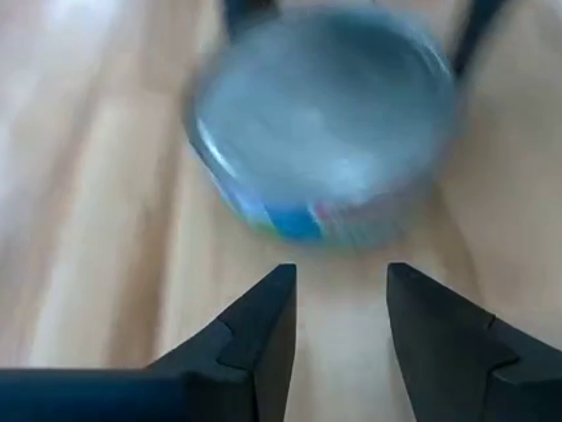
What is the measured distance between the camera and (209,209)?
16.1 centimetres

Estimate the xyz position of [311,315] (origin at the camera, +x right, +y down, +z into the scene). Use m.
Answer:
(0.009, 0.032, 0.130)

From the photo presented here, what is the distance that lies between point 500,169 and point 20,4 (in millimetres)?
313

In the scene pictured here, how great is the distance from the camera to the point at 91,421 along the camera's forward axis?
3.7cm

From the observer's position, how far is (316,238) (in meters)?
0.12

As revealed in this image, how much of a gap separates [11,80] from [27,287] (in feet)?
0.46

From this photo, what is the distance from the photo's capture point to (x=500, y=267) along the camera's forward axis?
0.417 ft

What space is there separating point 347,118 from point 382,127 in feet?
0.04

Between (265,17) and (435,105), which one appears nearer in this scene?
(435,105)

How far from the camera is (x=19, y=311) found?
0.489 feet

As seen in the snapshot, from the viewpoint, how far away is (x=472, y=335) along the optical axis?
65mm

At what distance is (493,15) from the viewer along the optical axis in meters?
0.13

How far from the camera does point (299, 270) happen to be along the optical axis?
13.9 cm

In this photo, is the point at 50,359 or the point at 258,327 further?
the point at 50,359

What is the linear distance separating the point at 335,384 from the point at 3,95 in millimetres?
222

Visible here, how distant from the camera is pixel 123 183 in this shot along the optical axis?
0.18m

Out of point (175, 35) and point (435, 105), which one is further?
point (175, 35)

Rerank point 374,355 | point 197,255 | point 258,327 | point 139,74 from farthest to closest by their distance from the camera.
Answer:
1. point 139,74
2. point 197,255
3. point 374,355
4. point 258,327

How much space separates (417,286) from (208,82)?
9.7 centimetres

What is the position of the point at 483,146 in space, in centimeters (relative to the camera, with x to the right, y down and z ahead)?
(7.6, -2.4, 15.6)

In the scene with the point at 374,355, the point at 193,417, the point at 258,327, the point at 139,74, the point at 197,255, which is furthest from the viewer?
the point at 139,74

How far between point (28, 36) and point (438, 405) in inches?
11.61

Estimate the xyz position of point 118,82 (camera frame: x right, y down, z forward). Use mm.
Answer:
(-81, -64, 219)
